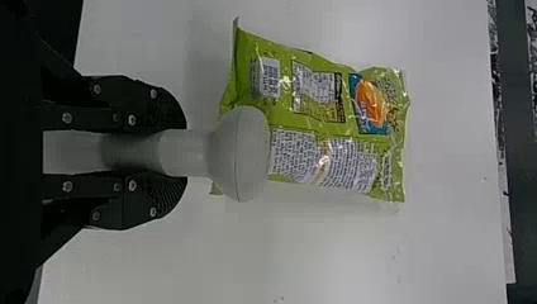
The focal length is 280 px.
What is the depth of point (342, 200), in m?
0.336
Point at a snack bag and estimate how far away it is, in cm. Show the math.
Pixel: (334, 108)
Endpoints: (306, 183), (328, 61)
Apparent size = √((328 - 306)² + (183 - 61)²) = 124 px
True size ≈ 13.8 cm
Depth = focal length × true size / apparent size = 280 × 13.8 / 124 = 31.2 cm
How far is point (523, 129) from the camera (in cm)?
175.9
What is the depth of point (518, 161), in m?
1.705
